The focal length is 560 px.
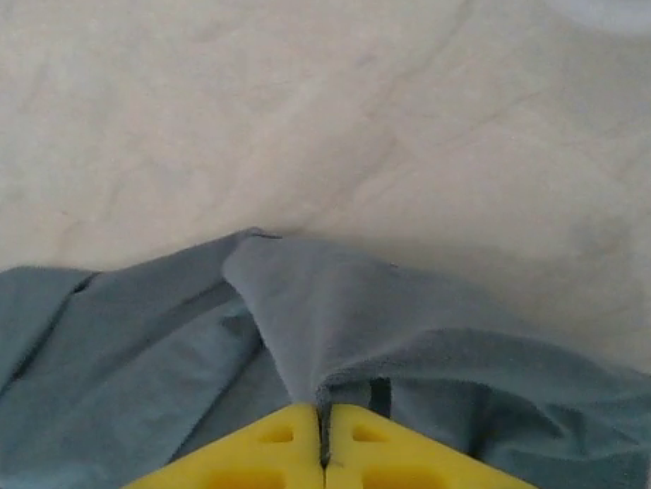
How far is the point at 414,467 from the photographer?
2.86 inches

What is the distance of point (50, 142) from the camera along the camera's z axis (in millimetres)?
450

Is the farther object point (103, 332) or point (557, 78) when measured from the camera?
point (103, 332)

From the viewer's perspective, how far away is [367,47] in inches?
12.96

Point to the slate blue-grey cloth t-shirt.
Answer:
[435,368]

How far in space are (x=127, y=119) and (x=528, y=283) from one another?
0.999 ft

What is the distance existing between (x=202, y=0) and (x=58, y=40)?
148 millimetres

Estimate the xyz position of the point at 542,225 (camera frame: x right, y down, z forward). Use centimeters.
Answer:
(11.3, -1.0, 28.9)

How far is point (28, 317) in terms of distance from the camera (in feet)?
1.417

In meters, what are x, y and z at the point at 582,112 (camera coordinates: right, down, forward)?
(0.130, -0.067, 0.280)

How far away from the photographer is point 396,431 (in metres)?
0.081

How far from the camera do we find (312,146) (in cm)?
34.6

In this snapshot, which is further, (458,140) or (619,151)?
(458,140)

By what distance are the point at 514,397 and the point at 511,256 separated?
0.073m

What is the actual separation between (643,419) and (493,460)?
71mm

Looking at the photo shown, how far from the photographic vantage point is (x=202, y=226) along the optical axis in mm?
384

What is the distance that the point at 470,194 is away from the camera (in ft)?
1.000

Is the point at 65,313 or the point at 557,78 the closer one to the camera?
the point at 557,78
